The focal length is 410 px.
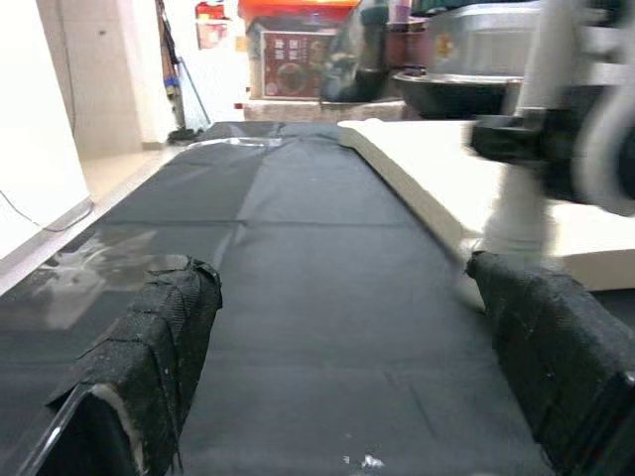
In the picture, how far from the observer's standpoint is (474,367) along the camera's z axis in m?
0.223

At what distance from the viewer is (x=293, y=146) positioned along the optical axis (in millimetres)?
685

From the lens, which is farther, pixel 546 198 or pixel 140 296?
pixel 546 198

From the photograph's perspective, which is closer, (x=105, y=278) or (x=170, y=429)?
(x=170, y=429)

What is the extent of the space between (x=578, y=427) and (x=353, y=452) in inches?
5.16

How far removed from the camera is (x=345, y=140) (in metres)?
0.700

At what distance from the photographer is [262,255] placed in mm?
338

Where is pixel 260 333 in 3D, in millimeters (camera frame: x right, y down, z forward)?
(-38, 58, 247)

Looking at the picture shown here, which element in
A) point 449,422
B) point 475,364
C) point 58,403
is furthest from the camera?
point 475,364

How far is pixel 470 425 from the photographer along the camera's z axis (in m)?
0.188

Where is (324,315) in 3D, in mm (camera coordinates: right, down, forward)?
(2, 51, 264)

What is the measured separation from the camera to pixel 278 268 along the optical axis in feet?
1.049

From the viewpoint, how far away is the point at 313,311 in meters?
0.269

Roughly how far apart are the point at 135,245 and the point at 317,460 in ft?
0.845

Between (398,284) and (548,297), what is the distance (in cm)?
22.8

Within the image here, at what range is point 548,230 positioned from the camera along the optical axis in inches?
9.63

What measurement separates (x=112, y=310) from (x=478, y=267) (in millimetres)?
246

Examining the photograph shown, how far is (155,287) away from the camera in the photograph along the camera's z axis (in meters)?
0.080

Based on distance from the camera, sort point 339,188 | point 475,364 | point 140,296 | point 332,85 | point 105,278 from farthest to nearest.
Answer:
point 332,85
point 339,188
point 105,278
point 475,364
point 140,296

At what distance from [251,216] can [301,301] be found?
0.160 m

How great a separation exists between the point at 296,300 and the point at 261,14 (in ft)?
3.751

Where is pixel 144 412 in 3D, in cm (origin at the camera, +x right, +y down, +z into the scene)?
(-2.9, 2.8, 6.5)

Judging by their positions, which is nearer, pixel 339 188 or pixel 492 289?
pixel 492 289
